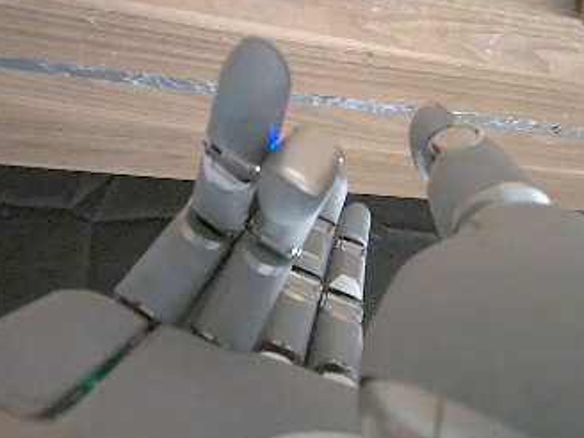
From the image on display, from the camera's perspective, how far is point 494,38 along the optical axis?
276 mm

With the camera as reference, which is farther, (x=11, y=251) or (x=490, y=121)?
(x=11, y=251)

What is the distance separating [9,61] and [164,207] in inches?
10.40

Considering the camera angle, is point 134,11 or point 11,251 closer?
point 134,11

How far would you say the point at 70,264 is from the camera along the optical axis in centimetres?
53.1

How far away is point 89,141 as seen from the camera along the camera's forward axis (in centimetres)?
45.5

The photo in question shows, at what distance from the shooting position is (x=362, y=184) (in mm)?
571

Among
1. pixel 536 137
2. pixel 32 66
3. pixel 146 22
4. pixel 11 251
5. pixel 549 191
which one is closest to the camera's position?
pixel 146 22

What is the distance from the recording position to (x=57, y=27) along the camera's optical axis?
0.284 metres

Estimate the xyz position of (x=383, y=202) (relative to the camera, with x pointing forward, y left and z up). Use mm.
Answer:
(638, -149, 23)

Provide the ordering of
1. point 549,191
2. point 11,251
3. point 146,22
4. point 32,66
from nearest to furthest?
1. point 146,22
2. point 32,66
3. point 11,251
4. point 549,191

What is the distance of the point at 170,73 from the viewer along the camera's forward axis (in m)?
0.328

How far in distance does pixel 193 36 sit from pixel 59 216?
36.5 cm

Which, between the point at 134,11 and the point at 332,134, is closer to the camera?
the point at 134,11

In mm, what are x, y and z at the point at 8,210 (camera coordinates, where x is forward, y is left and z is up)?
(530, 361, 7)

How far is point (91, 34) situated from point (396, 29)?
205mm

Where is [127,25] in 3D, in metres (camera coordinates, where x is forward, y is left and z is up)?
(0.279, 0.107, 0.116)

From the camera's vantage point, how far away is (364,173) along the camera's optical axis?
52.8cm

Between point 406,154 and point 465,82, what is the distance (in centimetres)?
14.5

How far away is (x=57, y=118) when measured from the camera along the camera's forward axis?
0.404m

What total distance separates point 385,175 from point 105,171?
0.368m

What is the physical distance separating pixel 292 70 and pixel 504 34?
0.149 metres

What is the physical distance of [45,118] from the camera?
40.5 centimetres
